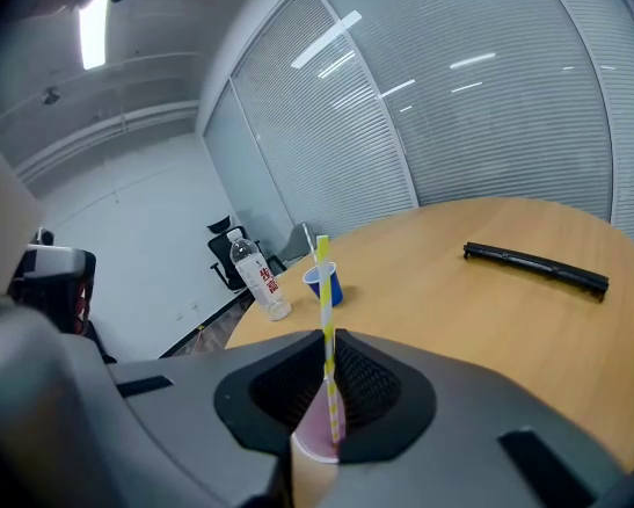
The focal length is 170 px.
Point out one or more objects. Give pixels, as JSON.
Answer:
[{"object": "straw", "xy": [322, 275]}, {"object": "pink cup", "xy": [313, 437]}]

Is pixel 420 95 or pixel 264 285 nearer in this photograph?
pixel 264 285

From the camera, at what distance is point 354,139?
0.874 m

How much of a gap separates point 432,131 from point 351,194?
0.600 m

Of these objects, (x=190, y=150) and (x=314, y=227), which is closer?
(x=314, y=227)

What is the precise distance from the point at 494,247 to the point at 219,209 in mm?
2779

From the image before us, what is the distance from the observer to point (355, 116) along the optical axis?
79.0cm

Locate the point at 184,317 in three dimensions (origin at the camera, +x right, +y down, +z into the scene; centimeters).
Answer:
(-180.1, 86.5, 204.4)

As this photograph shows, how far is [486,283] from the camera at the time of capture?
21.4 cm

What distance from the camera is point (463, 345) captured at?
0.536ft

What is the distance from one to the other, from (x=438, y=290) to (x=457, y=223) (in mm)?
312

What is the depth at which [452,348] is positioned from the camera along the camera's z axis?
16.9 centimetres

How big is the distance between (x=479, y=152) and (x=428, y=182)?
28.7 cm

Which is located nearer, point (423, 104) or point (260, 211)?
point (423, 104)

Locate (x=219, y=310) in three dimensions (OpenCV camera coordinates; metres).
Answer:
(-1.404, 0.811, 2.328)

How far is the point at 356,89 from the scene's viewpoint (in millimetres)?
698

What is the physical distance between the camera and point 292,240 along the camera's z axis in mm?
1522

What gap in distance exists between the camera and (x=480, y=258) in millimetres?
265
